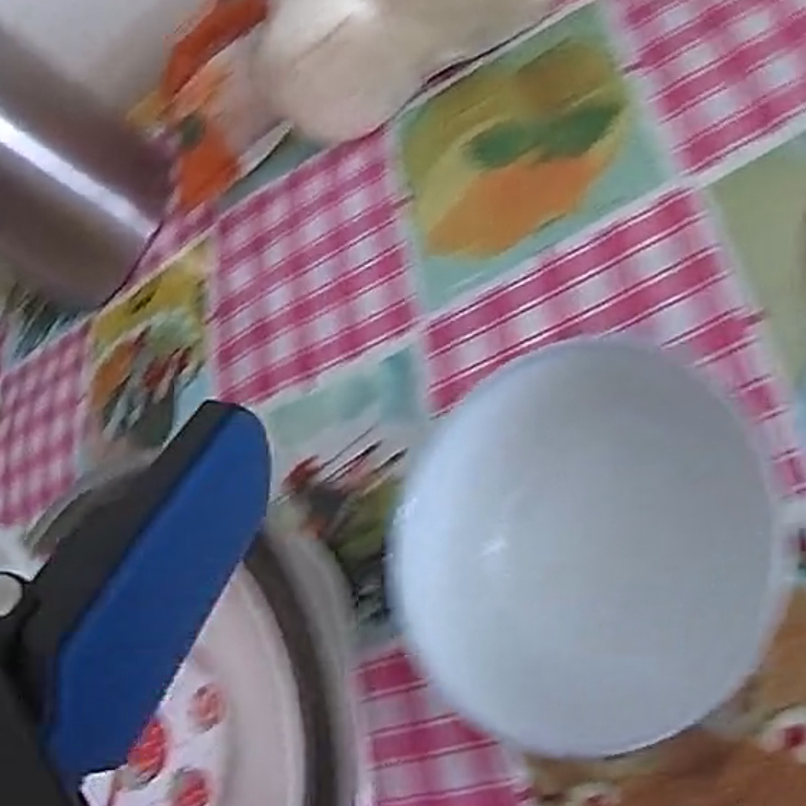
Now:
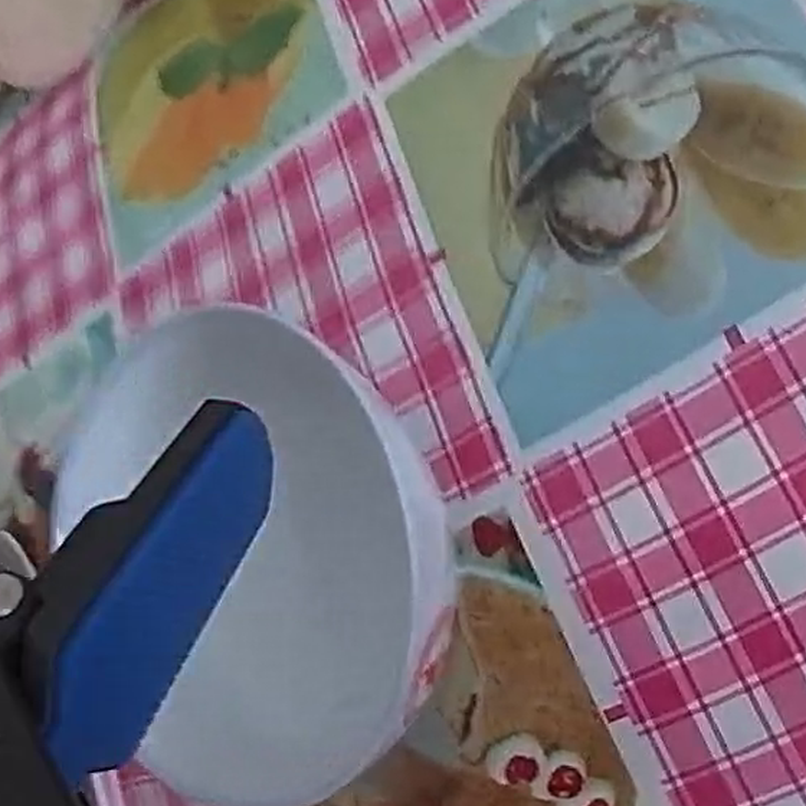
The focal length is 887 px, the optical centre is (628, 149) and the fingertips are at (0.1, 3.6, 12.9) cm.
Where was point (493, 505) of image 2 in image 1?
[792, 518]
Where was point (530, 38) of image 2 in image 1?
out of view
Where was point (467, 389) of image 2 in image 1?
[778, 424]
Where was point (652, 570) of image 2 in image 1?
out of view
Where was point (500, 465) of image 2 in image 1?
[800, 486]
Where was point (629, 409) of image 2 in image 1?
out of view
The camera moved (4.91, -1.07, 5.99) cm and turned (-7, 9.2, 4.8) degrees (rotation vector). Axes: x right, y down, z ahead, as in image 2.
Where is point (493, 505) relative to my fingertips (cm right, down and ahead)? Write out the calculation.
In image 1: (792, 518)
Lens distortion: too large to triangulate
Depth by eye ≈ 20.0 cm
Right of the camera ≈ -3.3 cm
Down from the camera ≈ 8.6 cm
From the fingertips = (right, down, depth) − fingertips = (-3.3, 8.6, 20.0) − (0.1, 3.6, 12.9) = (-3.4, 5.0, 7.1) cm
Between the fingers? no
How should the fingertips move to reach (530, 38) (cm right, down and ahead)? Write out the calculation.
In image 1: out of view, so can't triangulate
Depth by eye ≈ 25.0 cm
Right of the camera = (x − centre x) × depth / focal length = (530 − 628) × 25.0 / 887 = -2.8 cm
Down from the camera = (y − centre y) × depth / focal length = (38 − 149) × 25.0 / 887 = -3.1 cm
From the fingertips = (right, down, depth) − fingertips = (-2.8, -3.1, 25.0) − (0.1, 3.6, 12.9) = (-2.9, -6.7, 12.1) cm
Between the fingers? no
